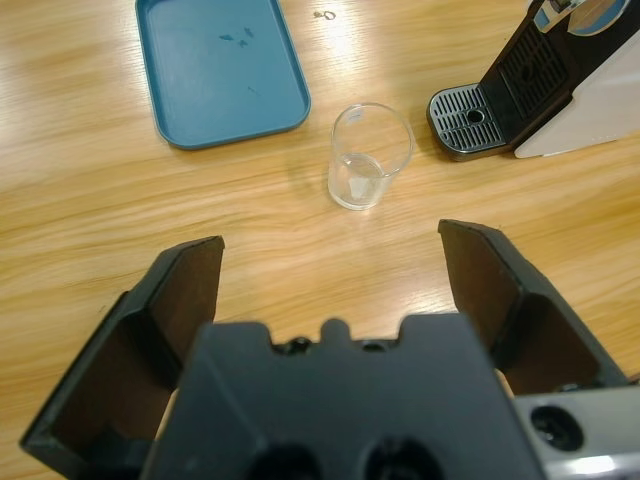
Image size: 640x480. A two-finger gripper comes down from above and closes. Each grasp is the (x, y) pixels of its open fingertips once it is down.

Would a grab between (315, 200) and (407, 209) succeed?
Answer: No

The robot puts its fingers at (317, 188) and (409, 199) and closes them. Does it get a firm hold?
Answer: No

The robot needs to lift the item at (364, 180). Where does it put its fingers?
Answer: [[322, 139], [410, 173]]

